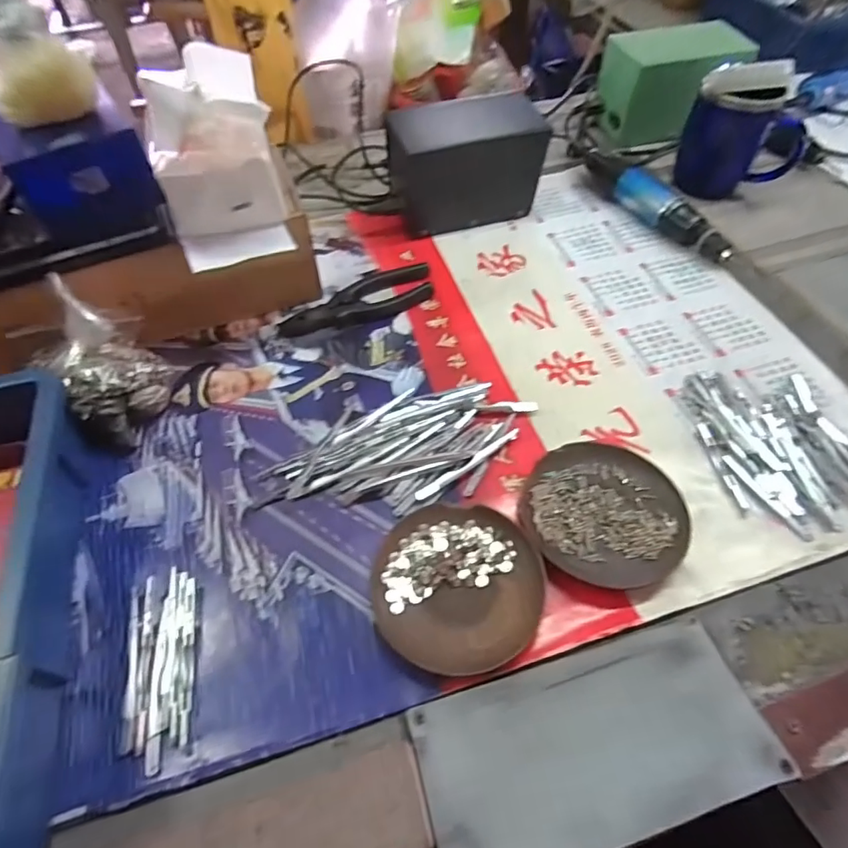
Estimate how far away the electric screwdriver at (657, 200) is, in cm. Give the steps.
Opposite edges: (588, 151), (728, 260)
Real size across the view ≈ 20.1 cm
Size in the image = √((728 - 588)² + (260 - 151)²) = 177 px
Focal length ≈ 520 px
Distance = focal length × real size / size in the image = 520 × 20.1 / 177 = 59.1 cm
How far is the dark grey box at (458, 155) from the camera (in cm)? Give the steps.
Opposite edges: (386, 136), (551, 136)
Real size across the view ≈ 18.5 cm
Size in the image = 551 - 386 = 165 px
Distance = focal length × real size / size in the image = 520 × 18.5 / 165 = 58.3 cm
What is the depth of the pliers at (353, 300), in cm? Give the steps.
Opposite edges: (276, 325), (433, 292)
Real size across the view ≈ 16.2 cm
Size in the image = √((433 - 276)² + (325 - 292)²) = 160 px
Distance = focal length × real size / size in the image = 520 × 16.2 / 160 = 52.6 cm
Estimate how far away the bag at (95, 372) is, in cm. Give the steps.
Opposite edges: (47, 277), (175, 379)
Real size across the view ≈ 13.5 cm
Size in the image = √((175 - 47)² + (379 - 277)²) = 164 px
Distance = focal length × real size / size in the image = 520 × 13.5 / 164 = 42.8 cm
